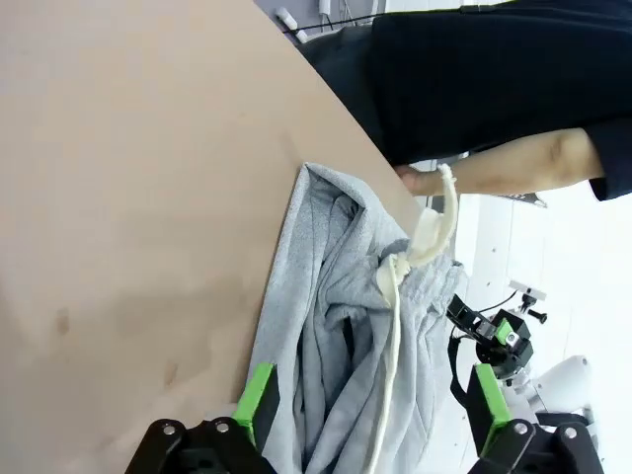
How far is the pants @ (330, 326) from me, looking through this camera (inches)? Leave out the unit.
9.1
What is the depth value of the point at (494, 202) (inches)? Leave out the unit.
68.1
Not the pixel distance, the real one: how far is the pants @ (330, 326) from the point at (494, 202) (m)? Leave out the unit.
1.789
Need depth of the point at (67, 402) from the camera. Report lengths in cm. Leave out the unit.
9.8
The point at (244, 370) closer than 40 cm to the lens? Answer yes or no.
yes
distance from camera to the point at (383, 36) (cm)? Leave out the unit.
50.6
